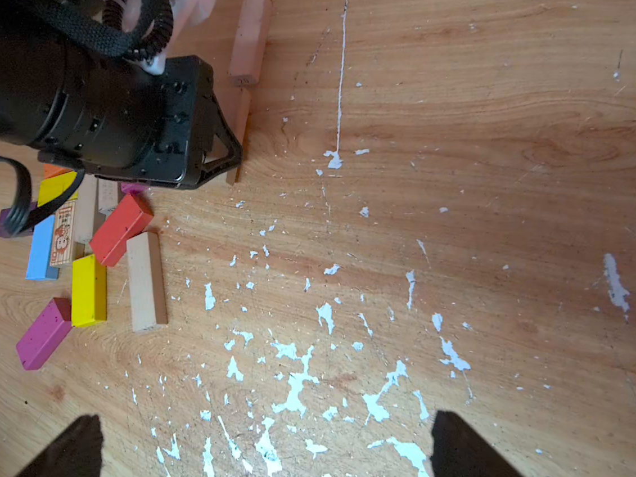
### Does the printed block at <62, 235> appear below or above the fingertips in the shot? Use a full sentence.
The printed block at <62, 235> appears above the fingertips in the shot.

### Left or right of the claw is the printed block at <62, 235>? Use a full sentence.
The side of the gripper that the printed block at <62, 235> is on is the left.

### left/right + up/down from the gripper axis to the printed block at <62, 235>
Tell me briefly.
Move 20.8 centimetres left and 9.4 centimetres down.

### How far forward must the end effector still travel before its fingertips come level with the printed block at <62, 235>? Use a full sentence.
Along where the gripper points, the separation between its tips and the printed block at <62, 235> is 26.7 centimetres.

